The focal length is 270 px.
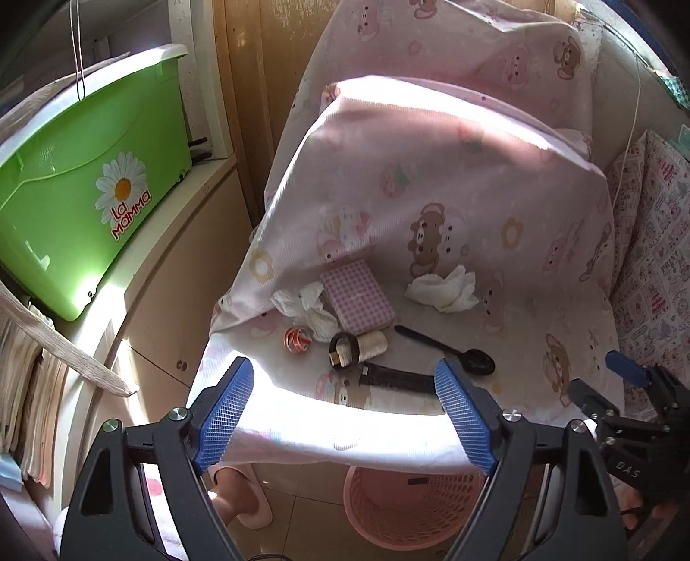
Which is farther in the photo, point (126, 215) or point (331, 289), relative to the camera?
point (126, 215)

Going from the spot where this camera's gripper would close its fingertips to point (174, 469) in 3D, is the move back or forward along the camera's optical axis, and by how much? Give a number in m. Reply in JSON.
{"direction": "back", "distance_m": 0.084}

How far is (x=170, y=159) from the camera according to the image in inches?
14.37

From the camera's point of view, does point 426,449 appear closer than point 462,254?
Yes

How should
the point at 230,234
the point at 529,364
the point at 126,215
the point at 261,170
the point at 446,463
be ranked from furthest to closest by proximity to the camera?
the point at 261,170 > the point at 230,234 > the point at 126,215 > the point at 529,364 > the point at 446,463

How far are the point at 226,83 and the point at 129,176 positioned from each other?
14.86 inches

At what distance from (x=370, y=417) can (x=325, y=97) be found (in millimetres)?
314

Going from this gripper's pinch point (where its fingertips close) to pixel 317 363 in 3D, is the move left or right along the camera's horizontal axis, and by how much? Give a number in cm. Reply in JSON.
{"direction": "left", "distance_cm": 2.6}

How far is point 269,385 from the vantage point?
23.7 cm

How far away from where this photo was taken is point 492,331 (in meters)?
0.274

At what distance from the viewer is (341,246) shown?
253 mm

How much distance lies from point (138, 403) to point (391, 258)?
435mm

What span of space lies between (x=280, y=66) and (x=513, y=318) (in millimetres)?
683

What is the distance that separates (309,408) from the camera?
0.740 feet

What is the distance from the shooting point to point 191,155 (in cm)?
45.2

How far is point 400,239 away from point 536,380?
23.0 centimetres

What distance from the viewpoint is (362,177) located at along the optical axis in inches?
8.55

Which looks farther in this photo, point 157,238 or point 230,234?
point 230,234

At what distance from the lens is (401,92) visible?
0.177m

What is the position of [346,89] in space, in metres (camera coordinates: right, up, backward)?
(0.002, 0.169, -0.180)

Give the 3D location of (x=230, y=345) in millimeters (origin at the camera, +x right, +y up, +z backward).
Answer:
(-119, -60, -260)

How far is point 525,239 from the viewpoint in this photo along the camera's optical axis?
233mm

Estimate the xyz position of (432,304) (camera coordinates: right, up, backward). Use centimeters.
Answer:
(10.1, -1.8, -28.7)

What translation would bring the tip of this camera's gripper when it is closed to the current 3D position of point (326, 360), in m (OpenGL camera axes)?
(-0.016, -0.036, -0.125)

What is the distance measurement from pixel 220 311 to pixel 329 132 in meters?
0.217

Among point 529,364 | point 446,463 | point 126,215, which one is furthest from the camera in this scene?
point 126,215

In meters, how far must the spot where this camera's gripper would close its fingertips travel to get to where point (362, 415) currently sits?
0.124
